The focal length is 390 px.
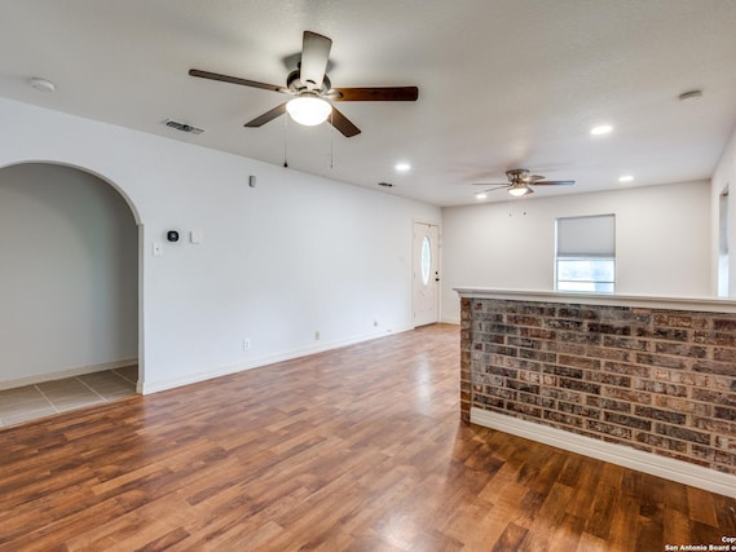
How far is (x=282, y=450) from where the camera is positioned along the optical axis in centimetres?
271

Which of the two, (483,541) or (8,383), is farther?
(8,383)

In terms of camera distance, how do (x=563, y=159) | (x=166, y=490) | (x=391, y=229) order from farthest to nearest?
(x=391, y=229) → (x=563, y=159) → (x=166, y=490)

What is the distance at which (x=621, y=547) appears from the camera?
180 centimetres

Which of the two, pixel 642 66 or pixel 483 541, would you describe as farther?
pixel 642 66

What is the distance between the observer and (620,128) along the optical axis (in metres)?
3.65

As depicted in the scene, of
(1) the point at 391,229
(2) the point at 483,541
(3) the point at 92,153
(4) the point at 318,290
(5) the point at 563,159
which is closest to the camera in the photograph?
(2) the point at 483,541

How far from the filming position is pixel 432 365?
4978 mm

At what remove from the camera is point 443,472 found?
7.99 feet

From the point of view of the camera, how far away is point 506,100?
9.96 ft

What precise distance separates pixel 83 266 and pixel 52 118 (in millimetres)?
2012

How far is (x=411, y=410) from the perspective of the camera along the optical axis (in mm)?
3454

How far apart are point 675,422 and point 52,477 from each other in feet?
12.5

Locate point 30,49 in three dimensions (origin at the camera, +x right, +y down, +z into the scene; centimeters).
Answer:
(-205, -137, 231)

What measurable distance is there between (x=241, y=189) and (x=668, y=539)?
4.68 metres

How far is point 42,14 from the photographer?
199 cm

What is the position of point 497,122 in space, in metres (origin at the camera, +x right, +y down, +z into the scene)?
(1.16, -1.38, 3.50)

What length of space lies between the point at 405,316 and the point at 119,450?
216 inches

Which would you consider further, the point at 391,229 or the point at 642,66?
the point at 391,229

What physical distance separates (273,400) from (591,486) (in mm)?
2624

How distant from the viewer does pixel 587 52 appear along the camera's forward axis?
7.70ft

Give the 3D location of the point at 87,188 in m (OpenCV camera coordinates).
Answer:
(-3.38, -1.06, 4.60)

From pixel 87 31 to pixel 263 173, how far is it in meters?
2.77
